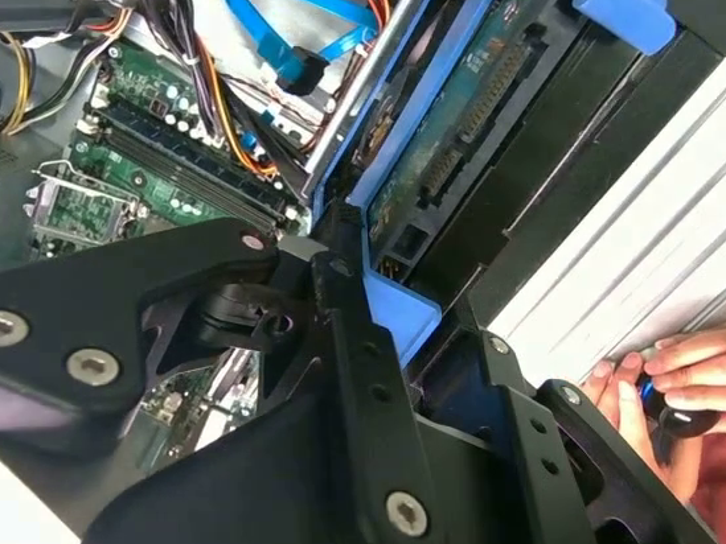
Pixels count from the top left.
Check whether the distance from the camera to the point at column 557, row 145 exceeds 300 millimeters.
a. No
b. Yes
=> a.
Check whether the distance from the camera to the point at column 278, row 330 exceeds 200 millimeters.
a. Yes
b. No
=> b.
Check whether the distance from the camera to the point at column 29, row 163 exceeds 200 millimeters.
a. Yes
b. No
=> a.
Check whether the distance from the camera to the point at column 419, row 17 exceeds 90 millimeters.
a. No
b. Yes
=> b.
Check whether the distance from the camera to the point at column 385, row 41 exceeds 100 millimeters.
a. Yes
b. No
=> a.
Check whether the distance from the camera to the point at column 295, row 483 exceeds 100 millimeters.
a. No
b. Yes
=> a.
